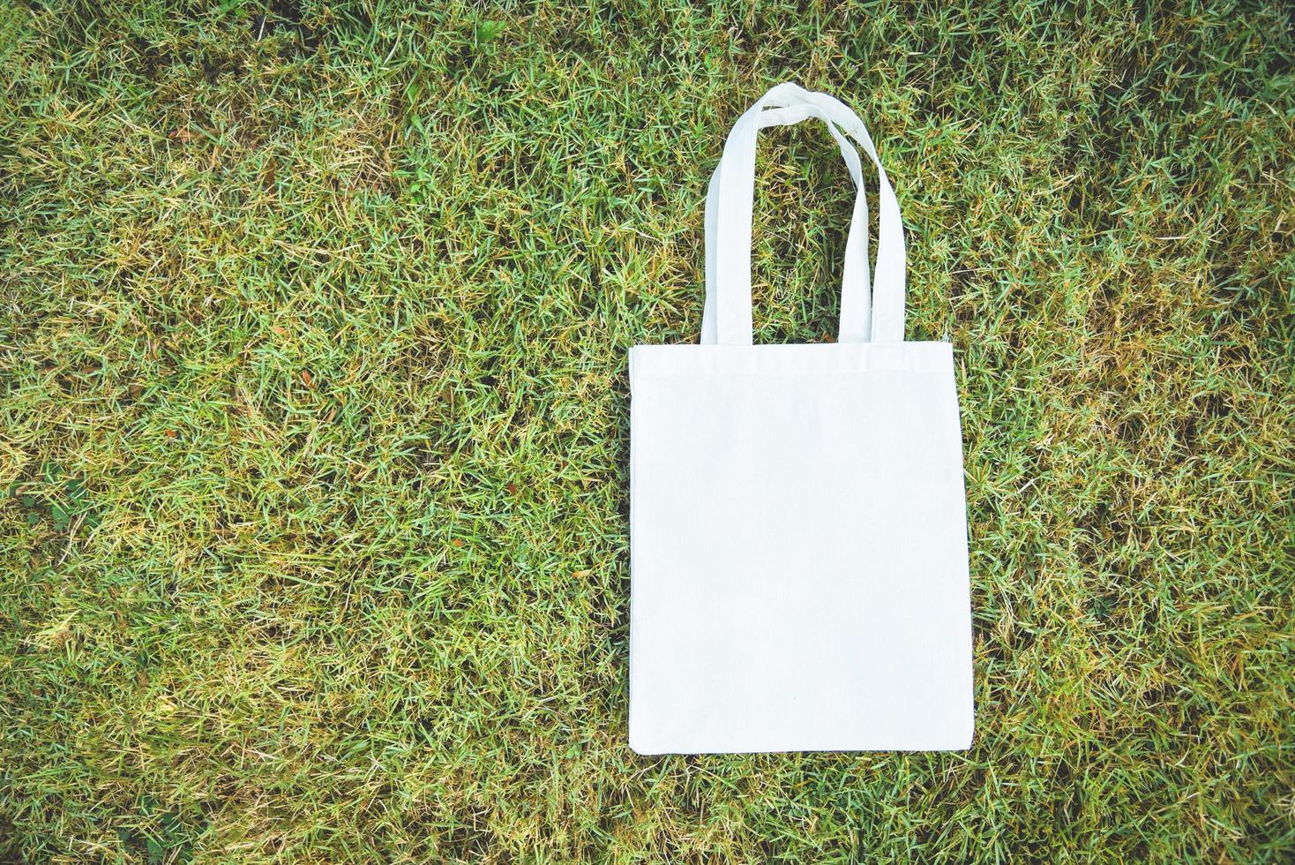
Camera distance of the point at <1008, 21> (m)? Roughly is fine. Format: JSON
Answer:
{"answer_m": 0.88}
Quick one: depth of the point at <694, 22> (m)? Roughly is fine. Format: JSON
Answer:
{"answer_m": 0.87}
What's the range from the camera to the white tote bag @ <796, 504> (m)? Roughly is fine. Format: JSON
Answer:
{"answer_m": 0.77}
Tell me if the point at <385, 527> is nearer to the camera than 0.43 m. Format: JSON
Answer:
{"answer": false}
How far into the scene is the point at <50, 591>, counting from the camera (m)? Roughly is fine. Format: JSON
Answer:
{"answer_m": 0.86}
